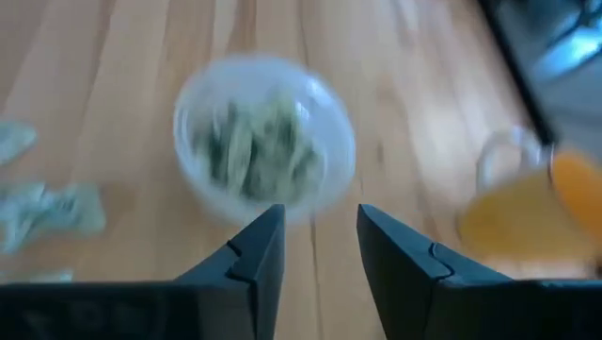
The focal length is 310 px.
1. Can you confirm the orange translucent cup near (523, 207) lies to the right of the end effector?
Yes.
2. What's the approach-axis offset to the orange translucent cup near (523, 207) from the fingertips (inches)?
4.6 inches more.
